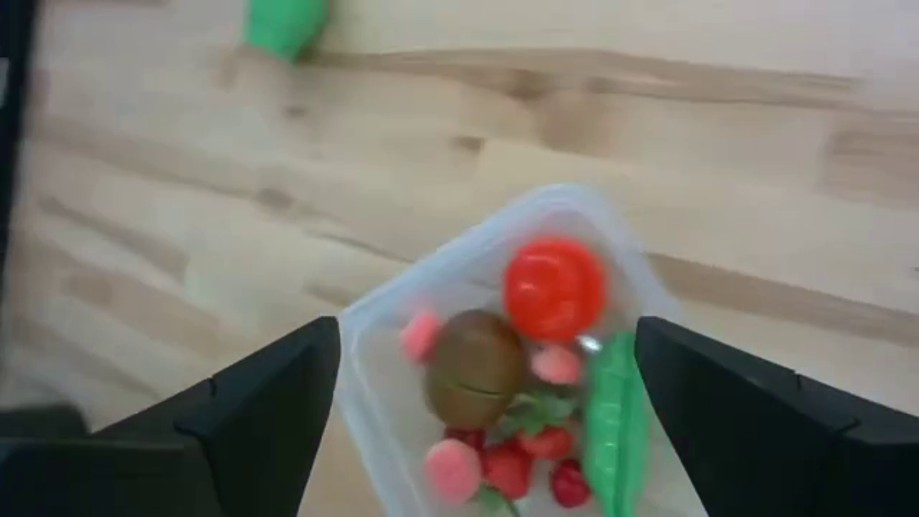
Input: What's the approach distance from the fingertips to the red ball?
A) 0.210 metres
B) 0.768 metres
C) 0.110 metres
D) 0.402 metres
Output: C
Input: lateral offset of the red ball from the gripper fingers?
A) right by 0.035 metres
B) left by 0.035 metres
Output: A
